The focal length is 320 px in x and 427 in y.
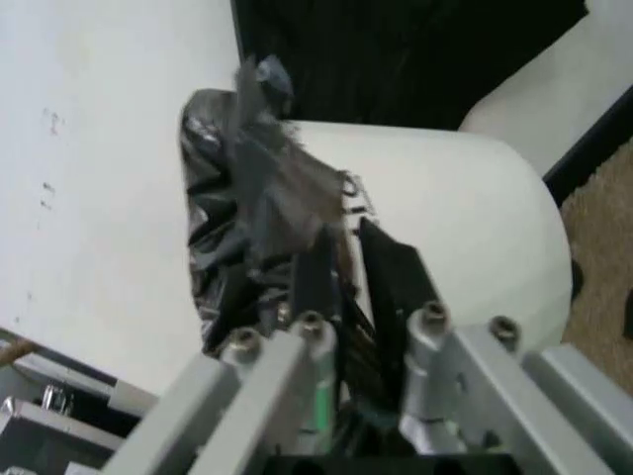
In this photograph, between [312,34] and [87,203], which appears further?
[87,203]

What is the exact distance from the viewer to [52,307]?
0.65m

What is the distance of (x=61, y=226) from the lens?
0.55m

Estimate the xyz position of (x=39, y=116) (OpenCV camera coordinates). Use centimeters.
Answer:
(-39.1, -13.5, 45.8)

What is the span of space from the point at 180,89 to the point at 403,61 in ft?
0.97

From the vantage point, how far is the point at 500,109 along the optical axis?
1.452ft

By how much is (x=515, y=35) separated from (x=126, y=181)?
56.0cm

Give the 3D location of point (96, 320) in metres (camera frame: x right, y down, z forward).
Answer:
(-0.447, 0.123, 0.664)

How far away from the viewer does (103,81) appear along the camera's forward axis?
1.428 feet

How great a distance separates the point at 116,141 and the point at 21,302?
1.273 feet

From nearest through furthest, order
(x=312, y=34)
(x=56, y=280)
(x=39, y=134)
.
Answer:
(x=312, y=34)
(x=39, y=134)
(x=56, y=280)

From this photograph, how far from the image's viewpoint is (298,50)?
377 mm

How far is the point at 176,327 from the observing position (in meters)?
0.67

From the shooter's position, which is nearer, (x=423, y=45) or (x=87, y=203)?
(x=423, y=45)

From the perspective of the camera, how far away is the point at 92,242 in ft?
1.87

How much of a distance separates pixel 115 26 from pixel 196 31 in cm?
10.2

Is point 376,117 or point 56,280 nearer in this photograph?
point 376,117

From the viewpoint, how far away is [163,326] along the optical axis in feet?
2.21

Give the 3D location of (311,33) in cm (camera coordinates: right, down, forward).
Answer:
(-0.1, -18.1, 37.1)

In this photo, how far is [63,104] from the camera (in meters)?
0.45

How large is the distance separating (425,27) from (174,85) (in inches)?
12.96

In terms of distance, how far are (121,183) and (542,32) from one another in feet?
1.96

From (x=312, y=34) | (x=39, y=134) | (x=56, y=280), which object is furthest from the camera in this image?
(x=56, y=280)
